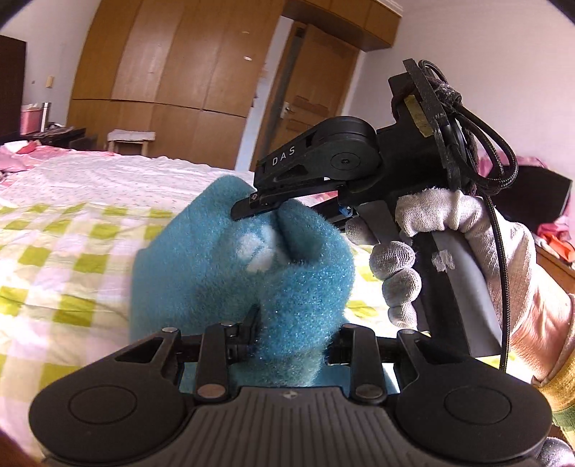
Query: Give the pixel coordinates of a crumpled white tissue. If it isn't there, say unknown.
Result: unknown
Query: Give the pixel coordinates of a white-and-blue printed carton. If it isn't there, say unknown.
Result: unknown
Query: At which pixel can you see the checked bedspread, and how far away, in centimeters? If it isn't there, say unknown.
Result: (65, 266), 30.1 cm
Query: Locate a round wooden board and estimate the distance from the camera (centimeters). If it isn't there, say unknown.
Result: unknown
